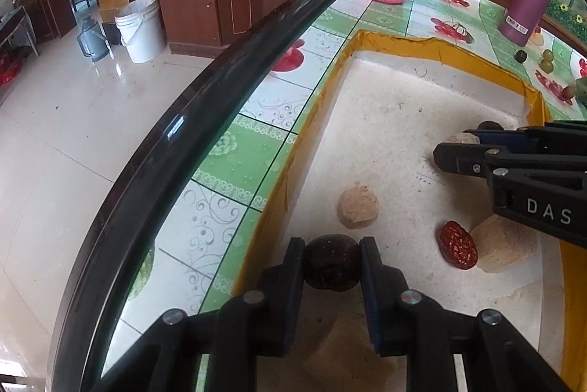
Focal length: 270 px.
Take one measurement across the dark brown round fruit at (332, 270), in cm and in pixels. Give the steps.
Actual size ≈ 2.5 cm
Opposite edges: (332, 234), (332, 291)
Size in the image = 291 - 234 = 57 px
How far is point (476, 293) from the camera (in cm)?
13.2
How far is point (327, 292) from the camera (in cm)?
12.5
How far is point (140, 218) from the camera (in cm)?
12.3
